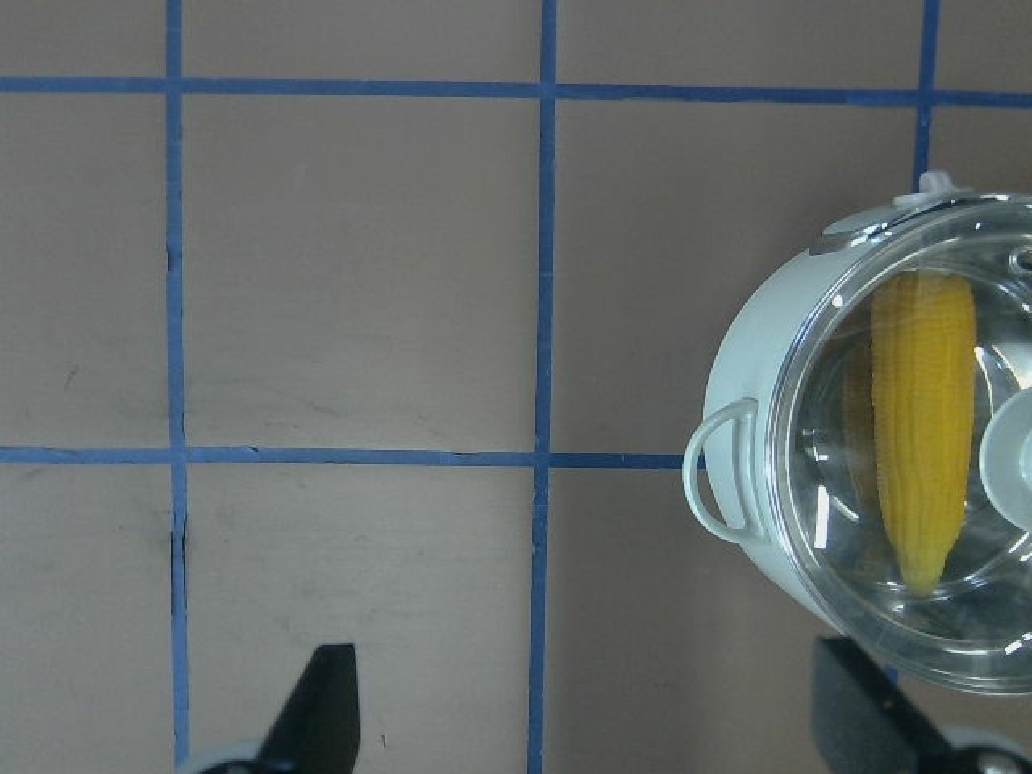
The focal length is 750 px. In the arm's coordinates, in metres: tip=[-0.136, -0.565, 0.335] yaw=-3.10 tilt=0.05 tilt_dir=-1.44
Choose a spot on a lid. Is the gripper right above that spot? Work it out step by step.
Lid: at (911, 353)
Going straight down, the gripper lands at: (542, 450)
Offset right in the picture ≈ 0.196 m
Offset up in the picture ≈ 0.061 m
Picture right, in the arm's axes = (cos(yaw), sin(yaw)) = (cos(-3.10), sin(-3.10)) = (-0.999, -0.042)
Picture up, in the arm's axes = (-sin(yaw), cos(yaw)) = (0.042, -0.999)
Move = offset right × picture right + offset up × picture up = 0.196 × (-0.999, -0.042) + 0.061 × (0.042, -0.999) = (-0.193, -0.069) m
New position = tip + move = (-0.136, -0.565) + (-0.193, -0.069) = (-0.329, -0.634) m
Distance to move = √((-0.193)² + (-0.069)²) = 0.205 m
Lined up (within 0.02 m)? 0.205 ≥ 0.02, so no
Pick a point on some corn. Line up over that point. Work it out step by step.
Corn: at (923, 310)
Going straight down, the gripper lands at: (542, 450)
Offset right in the picture ≈ 0.201 m
Offset up in the picture ≈ 0.084 m
Picture right, in the arm's axes = (cos(yaw), sin(yaw)) = (cos(-3.10), sin(-3.10)) = (-0.999, -0.042)
Picture up, in the arm's axes = (-sin(yaw), cos(yaw)) = (0.042, -0.999)
Move = offset right × picture right + offset up × picture up = 0.201 × (-0.999, -0.042) + 0.084 × (0.042, -0.999) = (-0.197, -0.092) m
New position = tip + move = (-0.136, -0.565) + (-0.197, -0.092) = (-0.333, -0.657) m
Distance to move = √((-0.197)² + (-0.092)²) = 0.217 m
Already lined up (within 0.02 m)? 0.217 ≥ 0.02, so no
